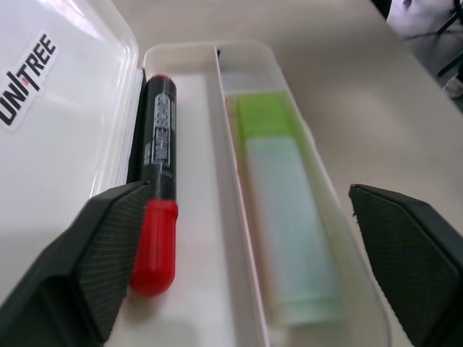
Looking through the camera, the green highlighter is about 10.3 cm away.
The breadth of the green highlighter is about 2.8 cm.
